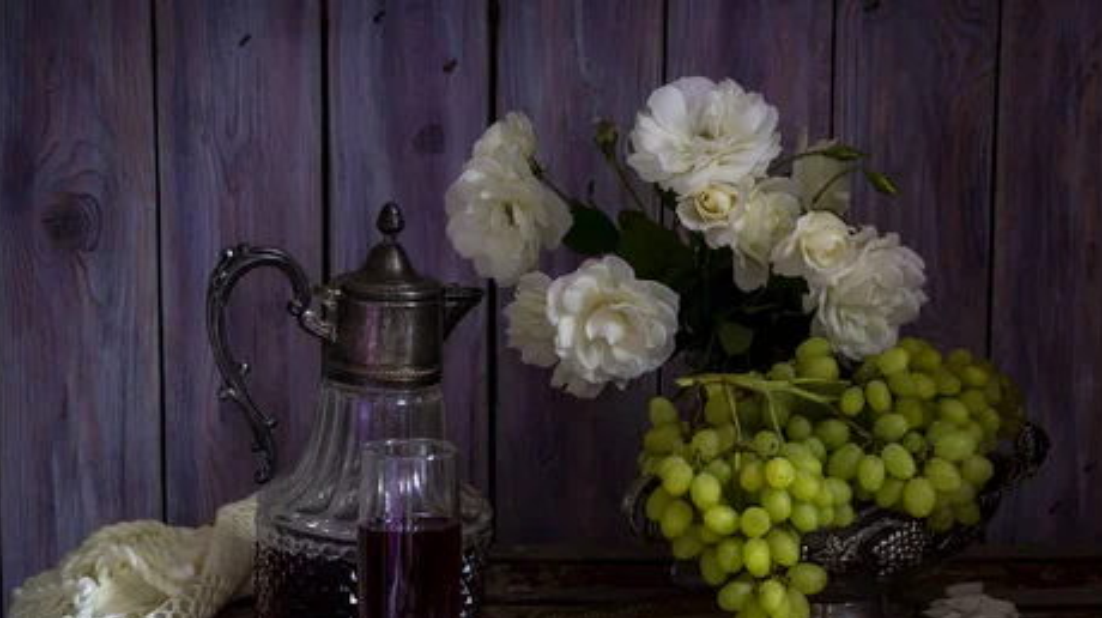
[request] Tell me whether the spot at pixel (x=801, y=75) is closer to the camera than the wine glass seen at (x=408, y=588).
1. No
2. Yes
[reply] 1
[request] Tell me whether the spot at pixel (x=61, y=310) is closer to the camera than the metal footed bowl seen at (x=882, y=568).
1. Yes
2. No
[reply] 2
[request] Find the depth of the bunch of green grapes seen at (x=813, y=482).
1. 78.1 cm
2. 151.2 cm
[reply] 2
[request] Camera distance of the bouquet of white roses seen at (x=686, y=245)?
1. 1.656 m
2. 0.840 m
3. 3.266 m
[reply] 1
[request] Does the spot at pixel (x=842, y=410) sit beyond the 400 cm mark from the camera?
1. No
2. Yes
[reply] 1
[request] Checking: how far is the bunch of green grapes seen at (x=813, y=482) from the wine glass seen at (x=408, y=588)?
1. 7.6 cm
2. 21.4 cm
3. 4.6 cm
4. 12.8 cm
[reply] 2
